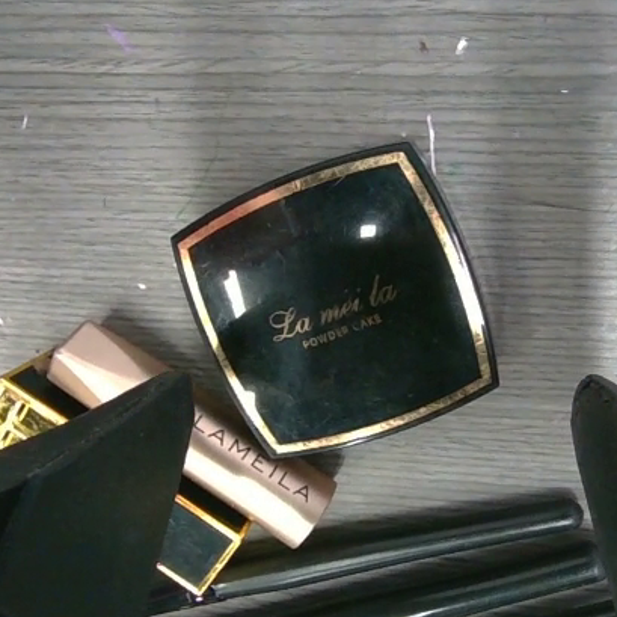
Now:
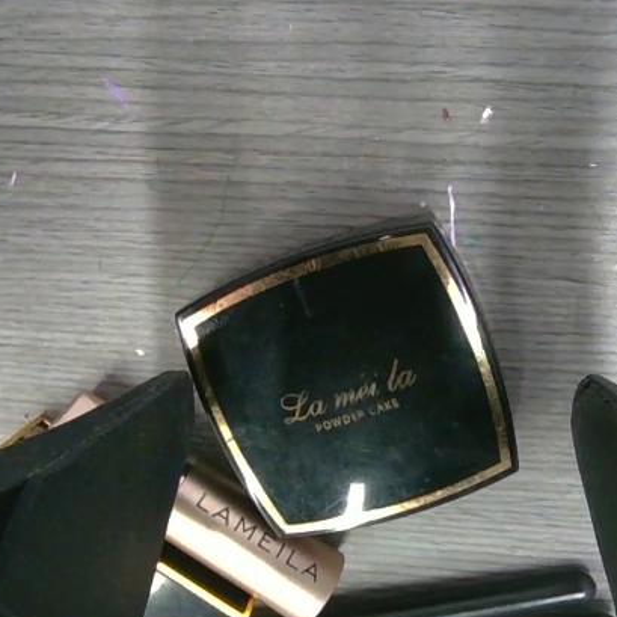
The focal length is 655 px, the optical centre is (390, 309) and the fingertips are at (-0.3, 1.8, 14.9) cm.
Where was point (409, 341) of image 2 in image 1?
[389, 257]
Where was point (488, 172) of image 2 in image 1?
[465, 101]
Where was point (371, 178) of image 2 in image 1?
[355, 111]
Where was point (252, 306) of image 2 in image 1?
[242, 227]
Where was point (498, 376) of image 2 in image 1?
[480, 299]
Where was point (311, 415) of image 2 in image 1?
[298, 332]
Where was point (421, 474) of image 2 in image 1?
[405, 390]
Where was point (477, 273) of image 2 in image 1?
[457, 200]
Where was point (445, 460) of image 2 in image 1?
[428, 376]
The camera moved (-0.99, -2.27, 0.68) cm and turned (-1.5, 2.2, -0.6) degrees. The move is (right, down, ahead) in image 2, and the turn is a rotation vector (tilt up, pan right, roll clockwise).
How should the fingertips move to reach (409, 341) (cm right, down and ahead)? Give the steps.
In image 1: (389, 257)
Lens distortion: small
With the camera's turn undone = (389, 257) rotated by (1.5, -2.2, 0.6) degrees = (364, 240)
Parallax in y = 240 - 341 = -101 px
Pixels from centre = 240 - 309 = -69 px
Depth = (focal length × move down - pixels from centre × move ahead) / parallax = (655 × (-2.27) - (-69) × 0.68) / (-101) = (-1486.85 - (-46.92)) / (-101) = -1439.93 / (-101) = 14.3 cm
Right of the camera = (x - centre x) × depth / focal length = (409 - 390) × 14.3 / 655 = 0.4 cm
Down from the camera = (y - centre y) × depth / focal length = (341 - 309) × 14.3 / 655 = 0.7 cm
From the fingertips = (right, down, depth) - fingertips = (0.4, 0.7, 14.3) - (-0.3, 1.8, 14.9) = (0.7, -1.1, -0.6) cm
Between the fingers? maybe
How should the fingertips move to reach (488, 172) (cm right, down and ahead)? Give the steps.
In image 1: (465, 101)
Lens distortion: small
With the camera's turn undone = (465, 101) rotated by (1.5, -2.2, 0.6) degrees = (442, 83)
Parallax in y = 83 - 172 = -89 px
Pixels from centre = 83 - 309 = -226 px
Depth = (focal length × move down - pixels from centre × move ahead) / parallax = (655 × (-2.27) - (-226) × 0.68) / (-89) = (-1486.85 - (-153.68)) / (-89) = -1333.17 / (-89) = 15.0 cm
Right of the camera = (x - centre x) × depth / focal length = (488 - 390) × 15.0 / 655 = 2.2 cm
Down from the camera = (y - centre y) × depth / focal length = (172 - 309) × 15.0 / 655 = -3.1 cm
From the fingertips = (right, down, depth) - fingertips = (2.2, -3.1, 15.0) - (-0.3, 1.8, 14.9) = (2.5, -4.9, 0.1) cm
Between the fingers? no
